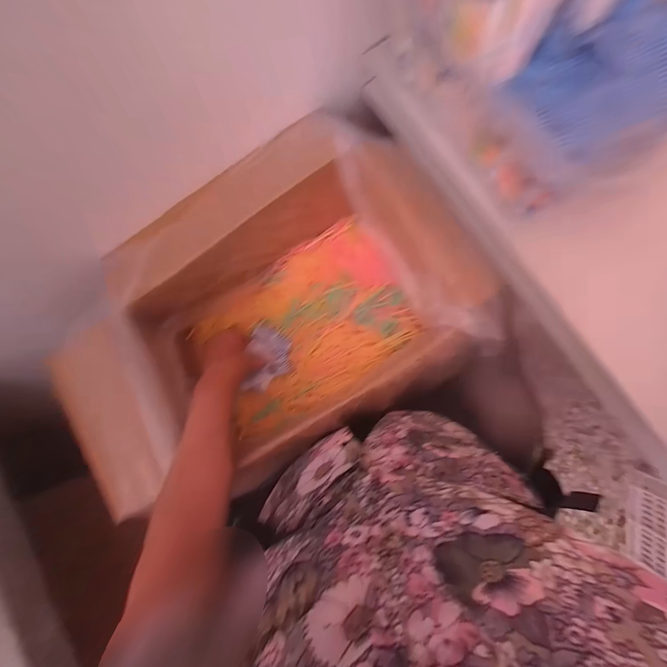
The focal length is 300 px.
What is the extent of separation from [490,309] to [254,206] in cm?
32.4

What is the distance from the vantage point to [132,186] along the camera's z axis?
0.479 metres

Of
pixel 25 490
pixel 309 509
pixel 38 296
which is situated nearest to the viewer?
pixel 38 296

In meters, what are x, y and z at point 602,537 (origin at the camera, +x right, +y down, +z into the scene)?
(0.766, 0.581, 0.860)

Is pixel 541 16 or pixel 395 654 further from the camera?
pixel 541 16

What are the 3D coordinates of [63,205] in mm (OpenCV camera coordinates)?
(-351, -166, 392)

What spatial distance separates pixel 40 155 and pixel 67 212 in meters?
0.089

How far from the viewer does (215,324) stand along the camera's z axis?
0.543 meters

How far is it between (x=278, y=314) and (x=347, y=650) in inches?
17.93

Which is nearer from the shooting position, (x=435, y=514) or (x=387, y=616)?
(x=387, y=616)

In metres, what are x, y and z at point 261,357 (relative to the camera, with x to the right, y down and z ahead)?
(-0.131, 0.043, 0.544)

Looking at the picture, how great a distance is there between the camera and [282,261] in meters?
0.541

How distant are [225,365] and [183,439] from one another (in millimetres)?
99

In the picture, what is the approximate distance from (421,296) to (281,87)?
1.248ft

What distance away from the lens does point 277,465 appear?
407 mm

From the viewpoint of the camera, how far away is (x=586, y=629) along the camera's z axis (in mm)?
166

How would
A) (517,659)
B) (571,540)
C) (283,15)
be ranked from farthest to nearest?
(283,15) > (571,540) > (517,659)

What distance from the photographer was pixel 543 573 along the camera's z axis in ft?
0.625

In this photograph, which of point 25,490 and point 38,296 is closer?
point 38,296

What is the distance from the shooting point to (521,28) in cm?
22.9

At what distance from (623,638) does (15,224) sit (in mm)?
536

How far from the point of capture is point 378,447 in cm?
32.8

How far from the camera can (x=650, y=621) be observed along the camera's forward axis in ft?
0.557
